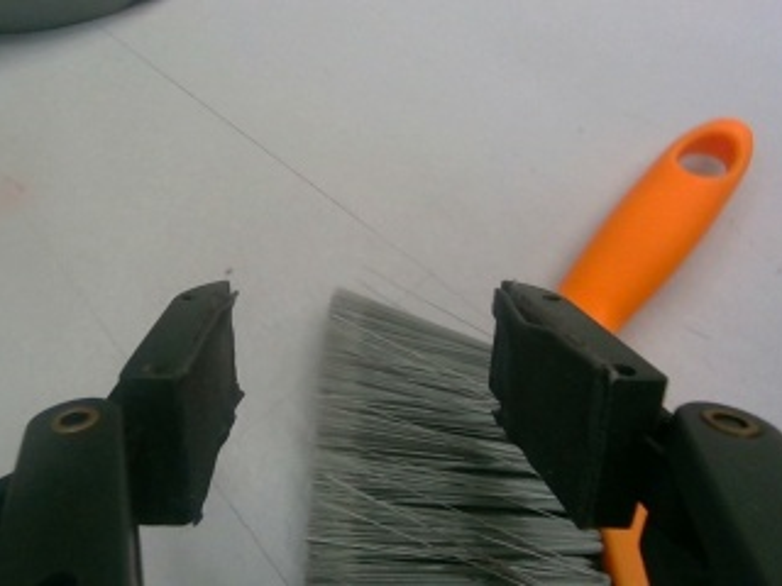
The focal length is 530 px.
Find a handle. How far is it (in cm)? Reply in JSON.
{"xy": [653, 228], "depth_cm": 16.2}
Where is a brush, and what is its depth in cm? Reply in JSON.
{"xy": [438, 511], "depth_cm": 13.5}
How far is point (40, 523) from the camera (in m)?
0.051
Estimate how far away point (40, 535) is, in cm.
5.0
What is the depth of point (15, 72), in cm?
28.2
